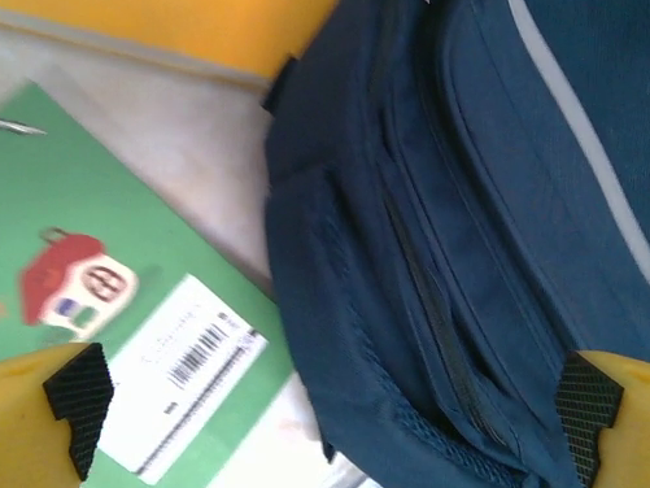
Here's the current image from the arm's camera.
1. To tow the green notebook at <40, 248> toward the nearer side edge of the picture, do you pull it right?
No
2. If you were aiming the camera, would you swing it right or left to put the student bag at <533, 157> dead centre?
Right
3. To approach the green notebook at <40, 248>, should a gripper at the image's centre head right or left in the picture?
Left
